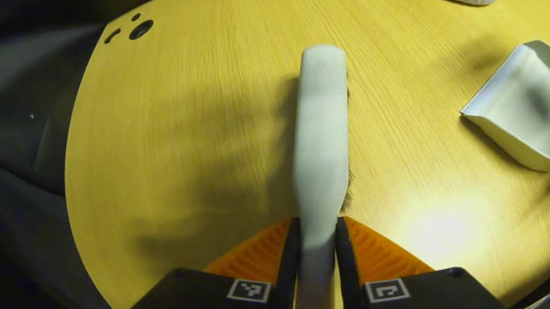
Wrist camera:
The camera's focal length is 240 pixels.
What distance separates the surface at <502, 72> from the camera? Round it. 0.16 metres
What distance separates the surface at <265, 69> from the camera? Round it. 0.22 metres
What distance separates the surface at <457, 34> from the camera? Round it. 0.19 metres
